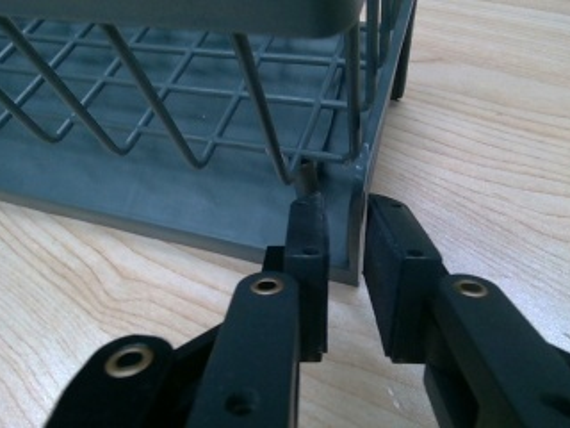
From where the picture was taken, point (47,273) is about 15.9 cm away.
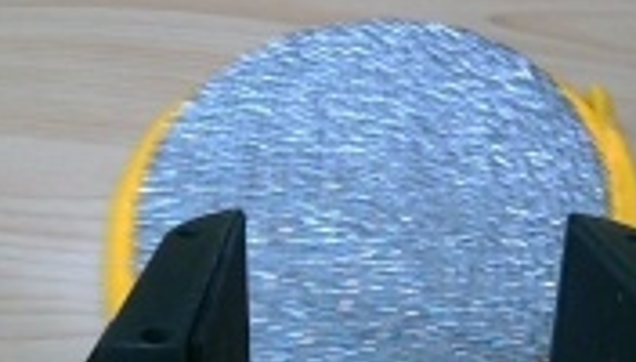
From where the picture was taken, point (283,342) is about 15.0 cm away.
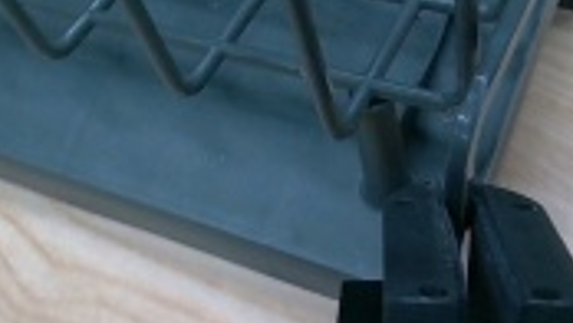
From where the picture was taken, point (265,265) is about 14.1 cm away.
